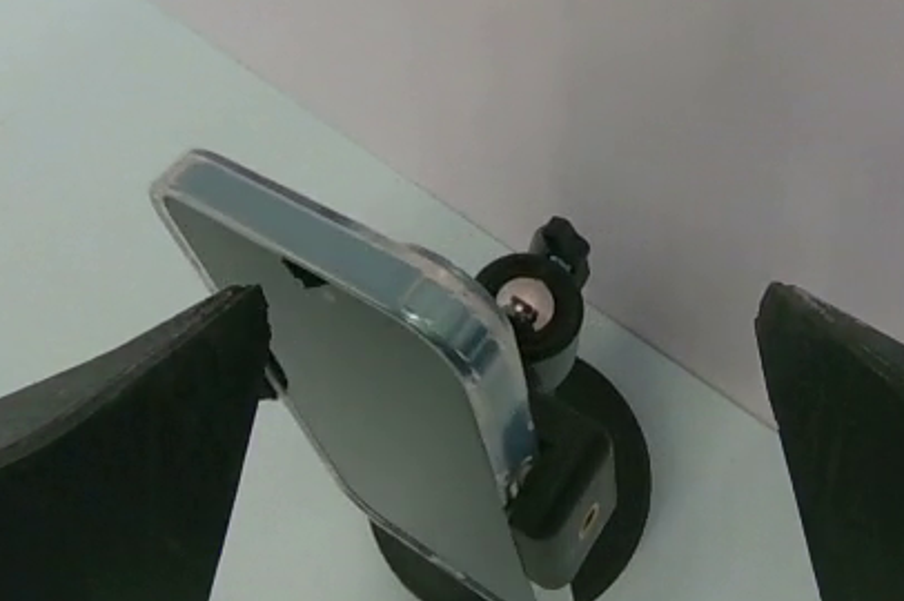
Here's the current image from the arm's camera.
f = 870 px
TCP to the black round disc @ <588, 392> along tool axis	0.085 m.
L/R offset to the black round disc @ <588, 392>	Right: 0.031 m.
